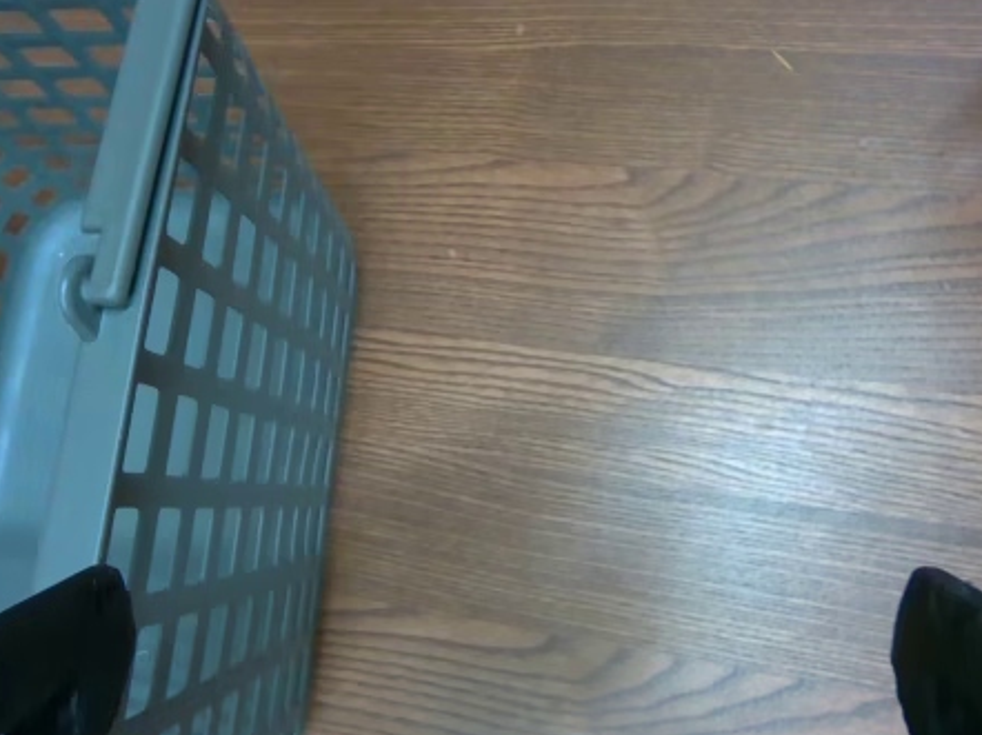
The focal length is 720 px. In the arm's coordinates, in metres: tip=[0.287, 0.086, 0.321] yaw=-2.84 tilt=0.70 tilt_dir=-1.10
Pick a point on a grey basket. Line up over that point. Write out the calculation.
Grey basket: pixel (96, 420)
Where the gripper would land: (579, 547)
Offset right in the picture: about -0.114 m
Offset up in the picture: about 0.035 m
Picture right, in the arm's axes = (cos(yaw), sin(yaw)) = (cos(-2.84), sin(-2.84)) = (-0.955, -0.297)
Picture up, in the arm's axes = (-sin(yaw), cos(yaw)) = (0.297, -0.955)
Move = offset right * picture right + offset up * picture up = -0.114 * (-0.955, -0.297) + 0.035 * (0.297, -0.955) = (0.119, 0.000) m
Goal = tip + move = (0.287, 0.086) + (0.119, 0.000) = (0.406, 0.086) m
Distance to move = sqrt(0.119^2 + 0.000^2) = 0.119 m
Lined up already (within 0.02 m)? 0.119 >= 0.02, so no
